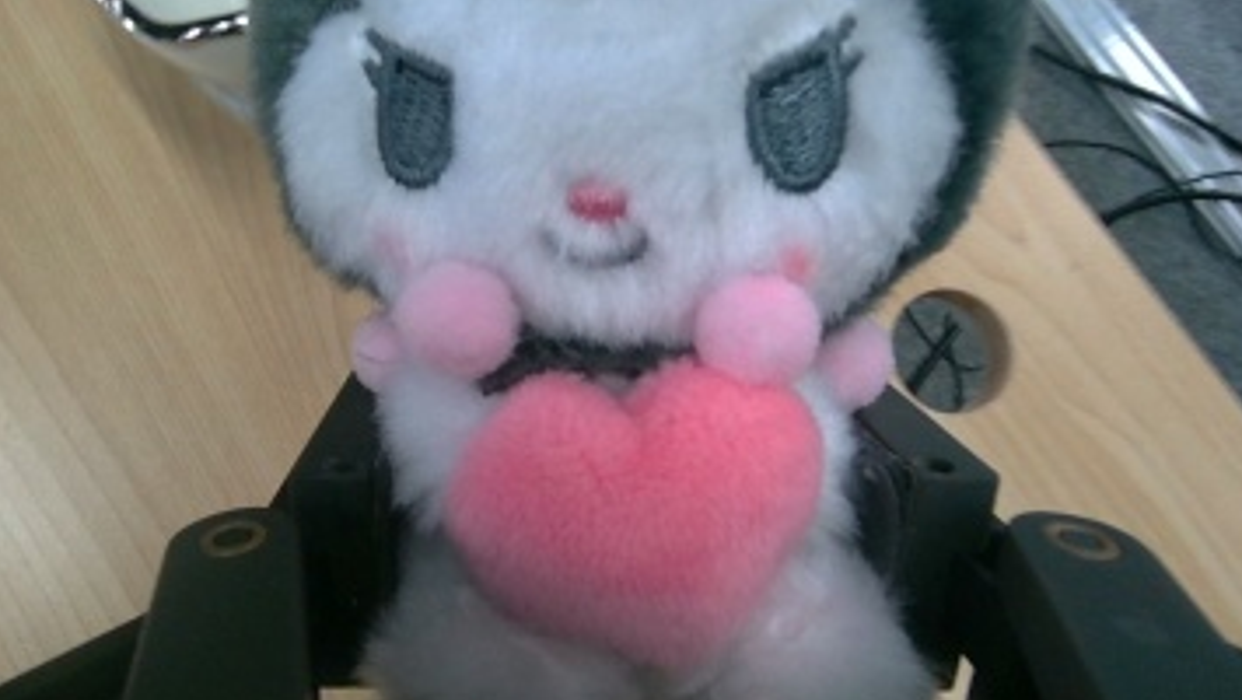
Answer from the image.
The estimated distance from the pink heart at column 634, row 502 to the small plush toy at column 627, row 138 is 3 cm.
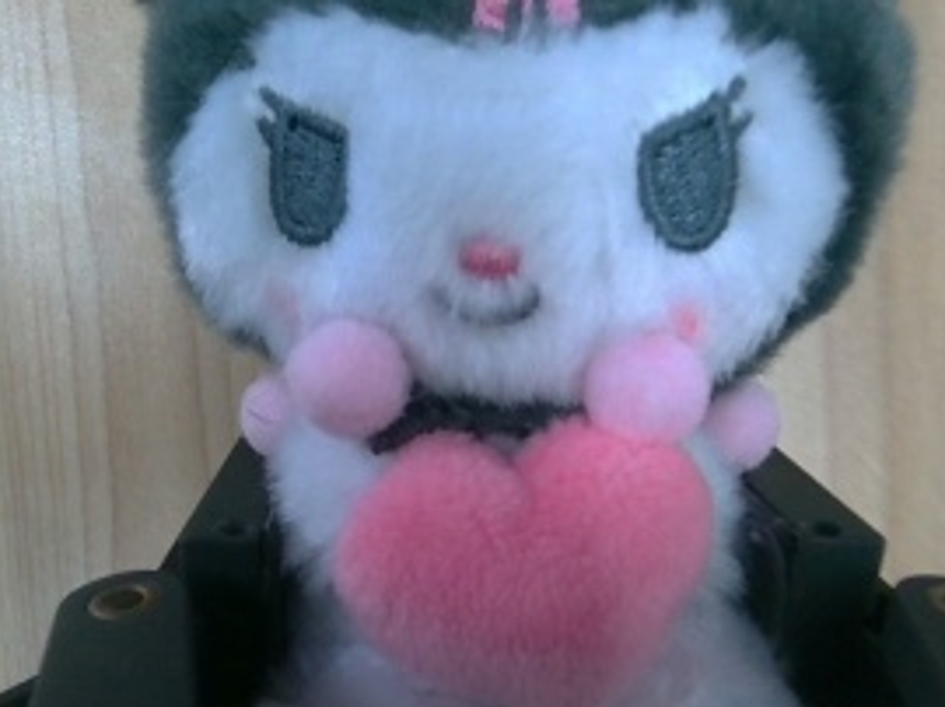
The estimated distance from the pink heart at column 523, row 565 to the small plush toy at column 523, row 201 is 3 cm.
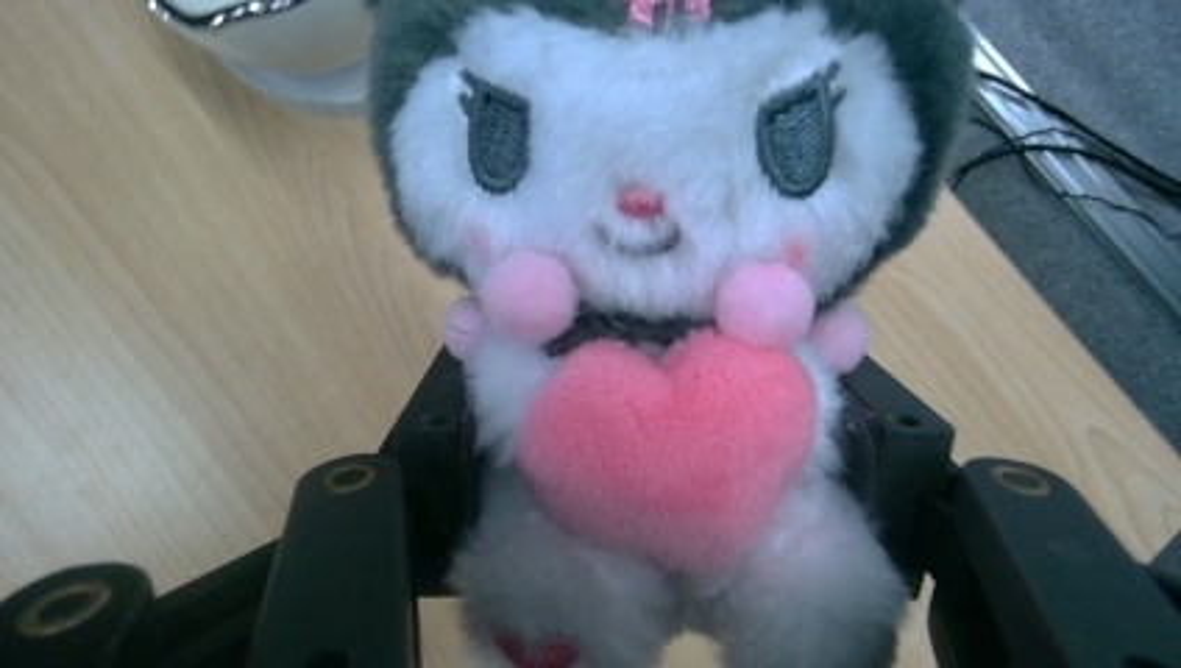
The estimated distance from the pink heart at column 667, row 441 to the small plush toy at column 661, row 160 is 3 cm.
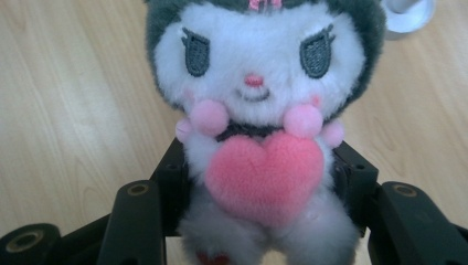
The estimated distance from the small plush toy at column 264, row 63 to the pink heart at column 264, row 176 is 3 cm.
